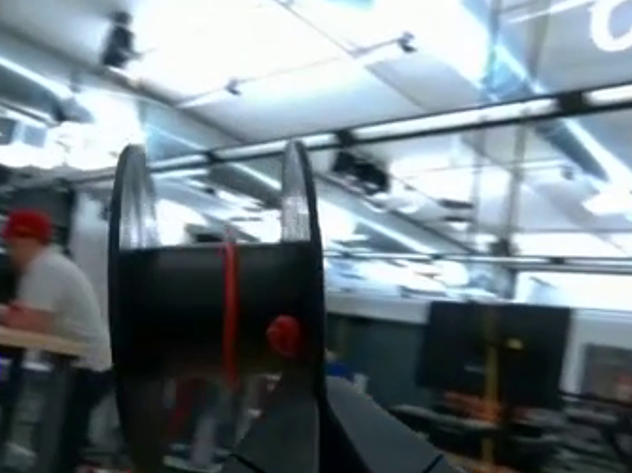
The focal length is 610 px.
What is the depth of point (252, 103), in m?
4.366
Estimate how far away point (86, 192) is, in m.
5.162
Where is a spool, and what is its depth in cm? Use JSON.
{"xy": [169, 297], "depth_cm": 12.0}
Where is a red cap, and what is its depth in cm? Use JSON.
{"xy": [27, 226], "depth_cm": 267.4}
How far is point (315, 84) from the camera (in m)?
3.943
